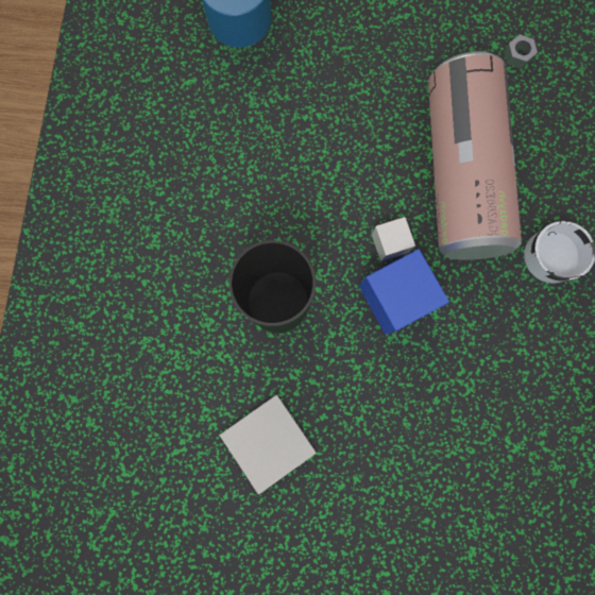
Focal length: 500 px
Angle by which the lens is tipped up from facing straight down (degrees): 8 deg
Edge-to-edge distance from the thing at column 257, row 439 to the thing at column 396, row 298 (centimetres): 9 cm
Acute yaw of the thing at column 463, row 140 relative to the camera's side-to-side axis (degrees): 89 deg
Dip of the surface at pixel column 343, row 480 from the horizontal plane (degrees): 0 deg
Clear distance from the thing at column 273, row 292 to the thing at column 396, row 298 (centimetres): 4 cm
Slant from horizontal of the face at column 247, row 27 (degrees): 90 deg
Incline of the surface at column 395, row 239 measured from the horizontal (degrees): 0 deg
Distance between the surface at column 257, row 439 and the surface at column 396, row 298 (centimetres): 14 cm
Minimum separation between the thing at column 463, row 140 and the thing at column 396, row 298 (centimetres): 2 cm
